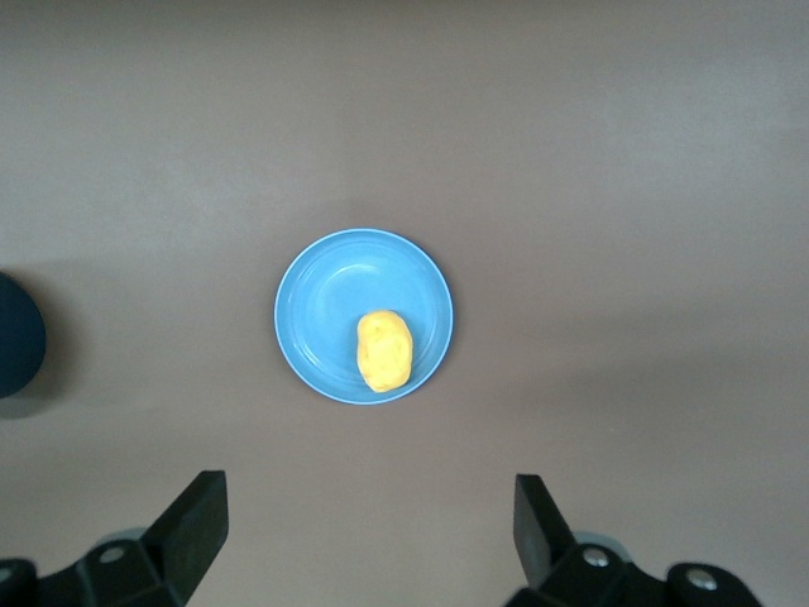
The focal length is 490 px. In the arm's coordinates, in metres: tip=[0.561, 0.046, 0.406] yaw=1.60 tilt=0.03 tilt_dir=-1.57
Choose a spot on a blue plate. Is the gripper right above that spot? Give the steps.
Blue plate: pixel (355, 272)
Going straight down, the gripper lands at: (403, 319)
Error right in the picture ≈ -0.054 m
Error up in the picture ≈ 0.053 m
Picture right, in the arm's axes = (cos(yaw), sin(yaw)) = (cos(1.60), sin(1.60)) = (-0.029, 1.000)
Picture up, in the arm's axes = (-sin(yaw), cos(yaw)) = (-1.000, -0.029)
Move = error right × picture right + error up × picture up = -0.054 × (-0.029, 1.000) + 0.053 × (-1.000, -0.029) = (-0.051, -0.056) m
Goal = tip + move = (0.561, 0.046) + (-0.051, -0.056) = (0.510, -0.010) m
Distance to move = √((-0.051)² + (-0.056)²) = 0.076 m
Lined up (within 0.02 m)? 0.076 ≥ 0.02, so no
